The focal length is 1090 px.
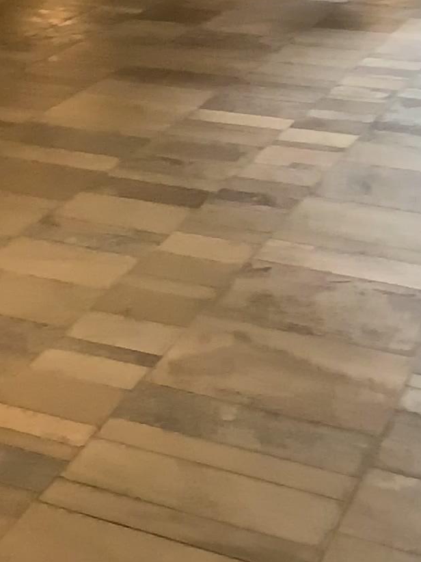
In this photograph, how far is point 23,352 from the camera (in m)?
2.85

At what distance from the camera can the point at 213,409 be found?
2.61 metres

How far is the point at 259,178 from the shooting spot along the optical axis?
3810 millimetres

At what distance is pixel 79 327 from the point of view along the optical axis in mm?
2954

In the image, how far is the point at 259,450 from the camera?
2466 millimetres

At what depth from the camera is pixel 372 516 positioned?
226 cm

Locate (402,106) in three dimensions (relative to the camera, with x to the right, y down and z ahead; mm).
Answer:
(801, -721, 4456)

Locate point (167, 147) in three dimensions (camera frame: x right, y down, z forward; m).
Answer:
(-0.17, -0.50, 4.10)

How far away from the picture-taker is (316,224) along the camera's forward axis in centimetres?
347

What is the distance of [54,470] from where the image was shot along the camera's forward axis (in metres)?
2.42

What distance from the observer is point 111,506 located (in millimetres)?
2308
